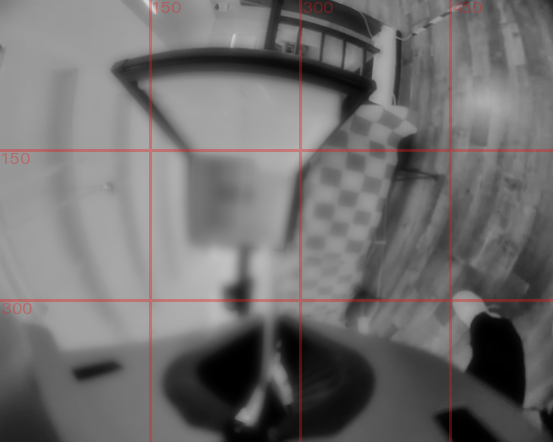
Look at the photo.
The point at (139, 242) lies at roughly 2778 millimeters from the camera.
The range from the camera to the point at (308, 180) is 600 millimeters.
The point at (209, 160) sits 735 millimeters from the camera.
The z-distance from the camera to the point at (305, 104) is 268 millimeters.
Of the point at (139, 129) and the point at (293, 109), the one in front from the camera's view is the point at (293, 109).
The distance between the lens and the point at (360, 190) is 580 millimeters.
